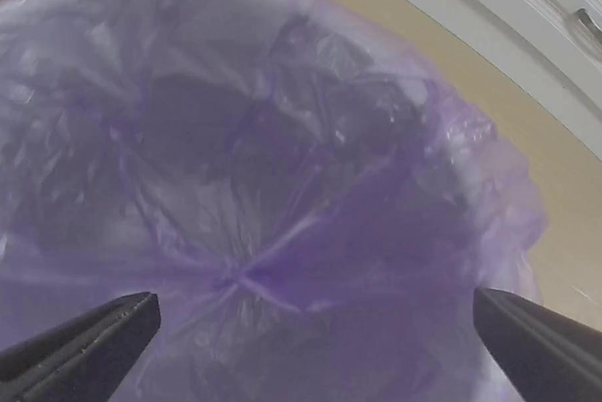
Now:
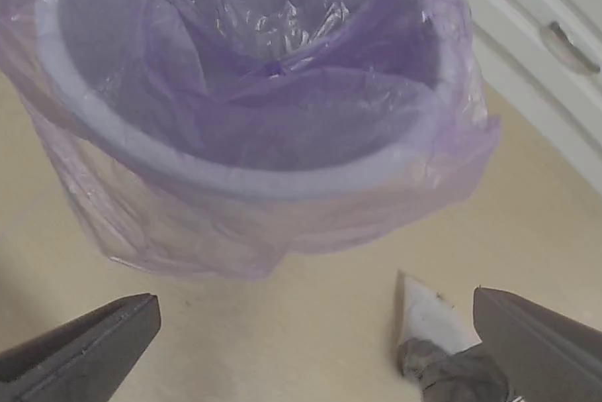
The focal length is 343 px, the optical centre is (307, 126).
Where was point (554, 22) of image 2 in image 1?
[581, 10]
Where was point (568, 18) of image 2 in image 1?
[597, 5]
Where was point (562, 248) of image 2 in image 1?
[589, 249]
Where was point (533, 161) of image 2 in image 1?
[556, 157]
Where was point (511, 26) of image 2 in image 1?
[531, 14]
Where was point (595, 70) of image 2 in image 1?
out of view
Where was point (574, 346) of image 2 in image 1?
on the gripper
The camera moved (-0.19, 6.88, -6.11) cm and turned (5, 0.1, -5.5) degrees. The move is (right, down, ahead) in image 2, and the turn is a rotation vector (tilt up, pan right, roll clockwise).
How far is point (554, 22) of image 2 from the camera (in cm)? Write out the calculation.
Match in image 1: (581, 10)
Lens distortion: too large to triangulate
Depth by eye: about 42.7 cm
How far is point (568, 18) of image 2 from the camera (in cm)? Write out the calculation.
Match in image 1: (597, 5)
Lens distortion: too large to triangulate
Depth by eye: about 41.0 cm
